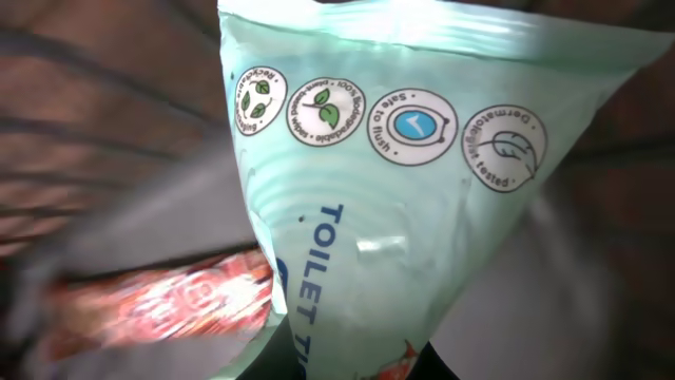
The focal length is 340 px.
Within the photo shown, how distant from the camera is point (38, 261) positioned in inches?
8.75

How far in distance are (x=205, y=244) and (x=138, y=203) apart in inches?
1.95

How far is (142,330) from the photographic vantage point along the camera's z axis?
19.4 centimetres

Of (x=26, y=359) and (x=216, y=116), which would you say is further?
(x=26, y=359)

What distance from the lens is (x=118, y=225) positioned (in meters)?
0.210

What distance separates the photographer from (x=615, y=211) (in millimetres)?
151

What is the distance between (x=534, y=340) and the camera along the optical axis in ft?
0.552

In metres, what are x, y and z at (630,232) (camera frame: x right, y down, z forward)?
(0.128, 0.019, 0.150)

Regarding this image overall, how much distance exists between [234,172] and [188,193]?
0.032 metres

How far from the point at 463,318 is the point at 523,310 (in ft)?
0.096

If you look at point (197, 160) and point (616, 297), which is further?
point (197, 160)

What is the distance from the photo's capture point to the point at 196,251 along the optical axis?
200 millimetres

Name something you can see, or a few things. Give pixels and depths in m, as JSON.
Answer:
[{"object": "red-orange packet", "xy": [168, 306], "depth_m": 0.189}]

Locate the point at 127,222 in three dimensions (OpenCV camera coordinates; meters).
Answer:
(-0.131, 0.019, 0.208)

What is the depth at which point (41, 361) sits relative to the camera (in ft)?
0.745

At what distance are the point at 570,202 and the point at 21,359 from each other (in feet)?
1.139

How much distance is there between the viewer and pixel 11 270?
22.3cm

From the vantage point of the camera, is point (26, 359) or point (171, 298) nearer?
point (171, 298)
